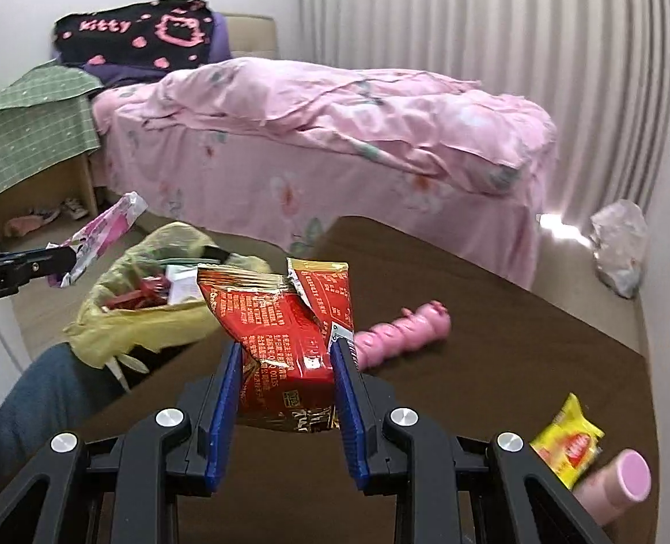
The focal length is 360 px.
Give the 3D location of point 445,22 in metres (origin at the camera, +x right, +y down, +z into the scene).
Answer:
(0.785, -1.603, 1.833)

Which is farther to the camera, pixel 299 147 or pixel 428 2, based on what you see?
pixel 428 2

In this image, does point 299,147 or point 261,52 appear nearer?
point 299,147

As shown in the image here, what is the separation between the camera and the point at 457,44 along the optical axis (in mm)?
1865

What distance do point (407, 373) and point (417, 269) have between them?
0.592 feet

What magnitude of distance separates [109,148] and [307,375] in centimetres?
167.3

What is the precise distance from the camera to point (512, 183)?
46.6cm

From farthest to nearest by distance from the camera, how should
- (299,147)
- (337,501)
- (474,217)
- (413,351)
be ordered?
(299,147), (474,217), (413,351), (337,501)

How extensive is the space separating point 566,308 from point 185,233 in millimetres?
1468

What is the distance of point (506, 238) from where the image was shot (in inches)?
21.55

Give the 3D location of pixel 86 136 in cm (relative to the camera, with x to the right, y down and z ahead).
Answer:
(-108.4, -60.6, 121.1)

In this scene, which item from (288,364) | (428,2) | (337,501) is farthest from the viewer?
(428,2)

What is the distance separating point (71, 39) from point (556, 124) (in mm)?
2780

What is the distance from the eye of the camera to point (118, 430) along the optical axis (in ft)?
0.714

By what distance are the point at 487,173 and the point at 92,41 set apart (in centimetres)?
193.6

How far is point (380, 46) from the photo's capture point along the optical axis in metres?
2.169

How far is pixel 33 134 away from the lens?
1032 mm

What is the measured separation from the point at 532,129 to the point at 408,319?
673 millimetres

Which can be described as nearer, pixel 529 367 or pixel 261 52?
pixel 529 367

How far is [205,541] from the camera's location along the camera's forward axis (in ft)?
0.561

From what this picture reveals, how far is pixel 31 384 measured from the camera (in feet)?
0.852

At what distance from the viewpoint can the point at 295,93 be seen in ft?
2.229

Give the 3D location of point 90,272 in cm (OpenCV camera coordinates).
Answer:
(-97.4, 0.9, 118.3)
